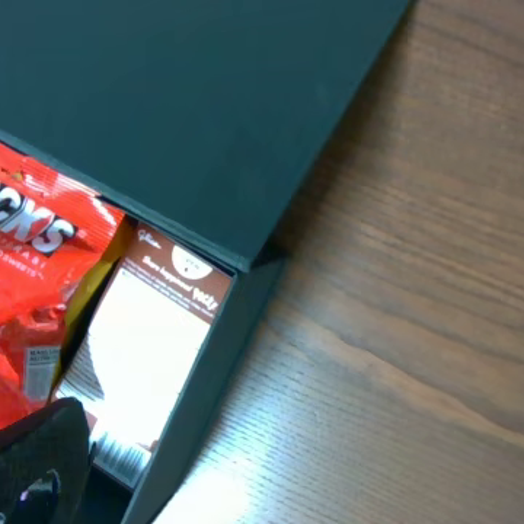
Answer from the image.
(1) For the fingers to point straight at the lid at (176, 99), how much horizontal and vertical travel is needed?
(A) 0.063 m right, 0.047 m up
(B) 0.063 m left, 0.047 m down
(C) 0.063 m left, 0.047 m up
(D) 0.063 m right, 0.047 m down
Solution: (C) 0.063 m left, 0.047 m up
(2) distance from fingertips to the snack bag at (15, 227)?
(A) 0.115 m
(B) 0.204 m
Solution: (B) 0.204 m
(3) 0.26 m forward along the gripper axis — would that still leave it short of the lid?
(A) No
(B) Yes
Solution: (A) No
